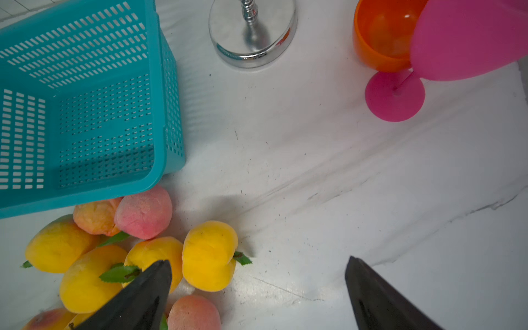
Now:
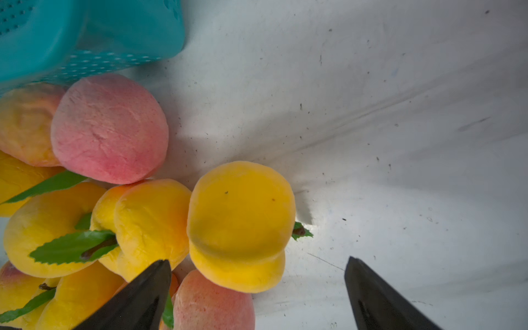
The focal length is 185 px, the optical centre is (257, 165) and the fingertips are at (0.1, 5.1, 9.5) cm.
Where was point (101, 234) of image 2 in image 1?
[132, 268]
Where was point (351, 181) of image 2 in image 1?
[269, 228]
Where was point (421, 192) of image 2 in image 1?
[302, 230]
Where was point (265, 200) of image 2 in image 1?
[219, 236]
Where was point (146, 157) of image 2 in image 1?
[161, 222]
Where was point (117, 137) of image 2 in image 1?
[150, 213]
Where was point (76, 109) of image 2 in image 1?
[134, 201]
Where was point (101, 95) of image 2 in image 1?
[146, 194]
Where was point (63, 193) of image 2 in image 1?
[103, 250]
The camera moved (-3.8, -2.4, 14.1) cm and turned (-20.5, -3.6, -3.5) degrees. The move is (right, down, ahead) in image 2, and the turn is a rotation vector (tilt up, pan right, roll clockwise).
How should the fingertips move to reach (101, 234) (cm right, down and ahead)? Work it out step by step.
In image 1: (132, 268)
Lens distortion: small
Corrected for the turn = (132, 268) rotated by (20.5, 3.6, 3.5) degrees = (157, 185)
Shift in x = 157 − 101 = 56 px
Pixels from centre = 157 − 257 = -100 px
Depth = (focal length × move right − pixels from centre × move ahead) / shift = (185 × (-3.8) − (-100) × 14.1) / 56 = (-703 − (-1410)) / 56 = 707 / 56 = 12.6 cm
Right of the camera ≈ -10.6 cm
Down from the camera ≈ 4.4 cm
From the fingertips = (right, down, depth) − fingertips = (-10.6, 4.4, 12.6) − (0.1, 5.1, 9.5) = (-10.7, -0.7, 3.1) cm
Between the fingers? no
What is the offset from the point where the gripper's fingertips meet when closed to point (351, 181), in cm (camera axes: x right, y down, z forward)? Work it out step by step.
In image 1: (269, 228)
Lens distortion: small
Corrected for the turn = (269, 228) rotated by (20.5, 3.6, 3.5) degrees = (278, 161)
Shift in x = 278 − 351 = -73 px
Pixels from centre = 278 − 257 = 21 px
Depth = (focal length × move right − pixels from centre × move ahead) / shift = (185 × (-3.8) − 21 × 14.1) / (-73) = (-703 − 296.1) / (-73) = -999.1 / (-73) = 13.7 cm
Right of the camera = (x − centre x) × depth / focal length = (351 − 257) × 13.7 / 185 = 7.0 cm
Down from the camera = (y − centre y) × depth / focal length = (181 − 165) × 13.7 / 185 = 1.2 cm
From the fingertips = (right, down, depth) − fingertips = (7.0, 1.2, 13.7) − (0.1, 5.1, 9.5) = (6.9, -3.9, 4.2) cm
Between the fingers? no
